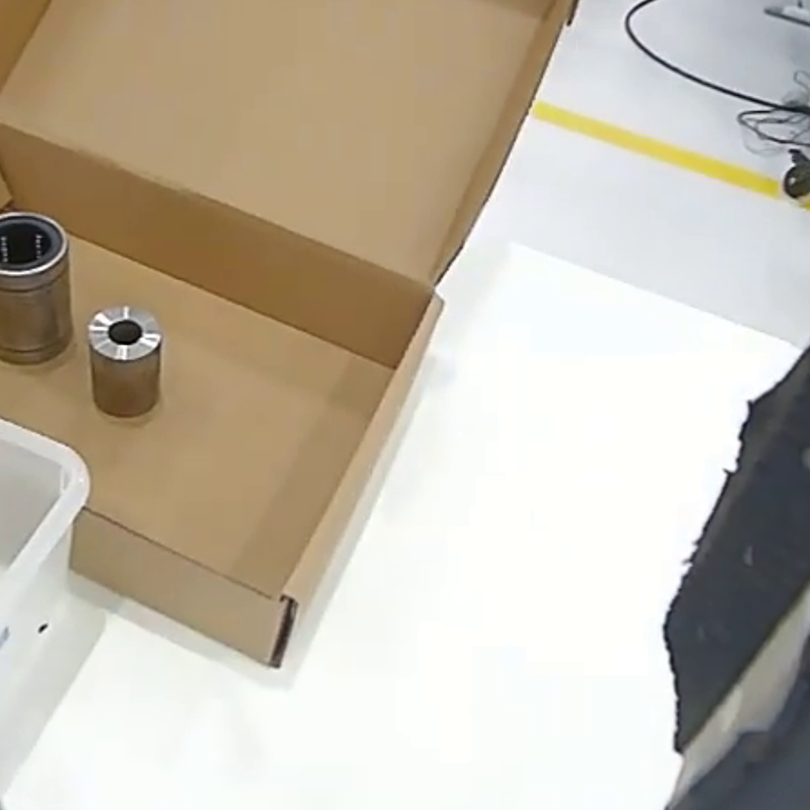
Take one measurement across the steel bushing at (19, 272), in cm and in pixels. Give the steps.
True span ≈ 8.4 cm
Edge pixels: (17, 211), (24, 363)
Apparent span = √((24 - 17)² + (363 - 211)²) = 152 px
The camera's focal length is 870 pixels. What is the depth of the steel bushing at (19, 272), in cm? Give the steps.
Distance = focal length × true span / apparent span = 870 × 8.4 / 152 = 48.1 cm
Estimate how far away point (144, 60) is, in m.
0.527
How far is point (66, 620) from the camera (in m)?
0.390
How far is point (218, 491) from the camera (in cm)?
45.1
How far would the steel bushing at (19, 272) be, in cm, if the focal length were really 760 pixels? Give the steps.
Distance = focal length × true span / apparent span = 760 × 8.4 / 152 = 42.0 cm
